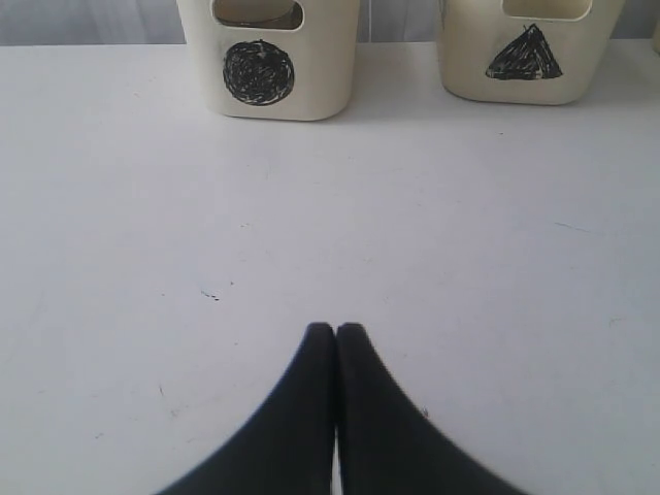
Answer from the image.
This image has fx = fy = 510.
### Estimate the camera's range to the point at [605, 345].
It's about 30.3 centimetres away.

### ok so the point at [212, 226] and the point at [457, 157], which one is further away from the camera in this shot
I think the point at [457, 157].

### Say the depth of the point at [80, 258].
Somewhere near 35.4 centimetres.

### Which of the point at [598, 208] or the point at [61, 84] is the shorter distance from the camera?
The point at [598, 208] is closer to the camera.

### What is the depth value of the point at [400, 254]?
I'd estimate 36.1 centimetres.

